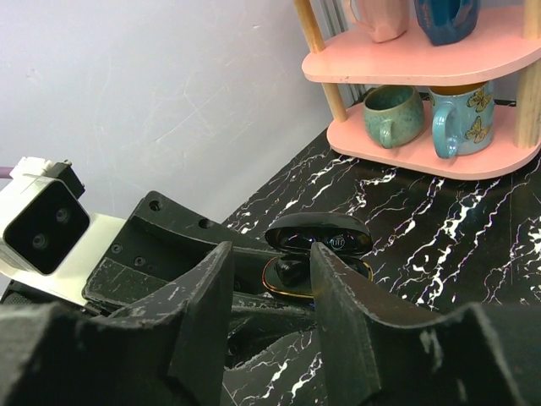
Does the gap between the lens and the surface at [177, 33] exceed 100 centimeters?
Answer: No
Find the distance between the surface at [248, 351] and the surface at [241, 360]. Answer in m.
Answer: ~0.008 meters
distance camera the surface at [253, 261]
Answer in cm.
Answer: ~18.6 centimeters
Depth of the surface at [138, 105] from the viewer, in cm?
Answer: ~59.5 centimeters
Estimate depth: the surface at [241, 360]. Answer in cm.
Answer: ~19.6 centimeters
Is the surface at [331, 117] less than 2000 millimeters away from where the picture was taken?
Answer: Yes
